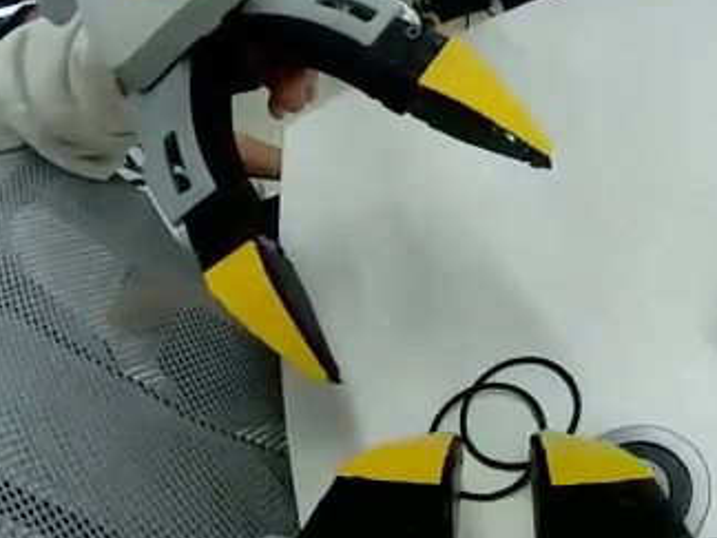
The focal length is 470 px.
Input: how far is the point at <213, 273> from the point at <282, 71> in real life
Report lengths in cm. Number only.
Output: 9.7
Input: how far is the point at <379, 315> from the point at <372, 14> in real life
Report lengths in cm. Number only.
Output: 13.3
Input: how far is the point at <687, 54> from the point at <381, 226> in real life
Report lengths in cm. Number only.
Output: 24.2
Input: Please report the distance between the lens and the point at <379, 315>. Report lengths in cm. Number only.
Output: 22.2
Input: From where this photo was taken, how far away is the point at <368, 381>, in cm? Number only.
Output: 19.7
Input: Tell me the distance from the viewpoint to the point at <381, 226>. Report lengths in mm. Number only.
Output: 274
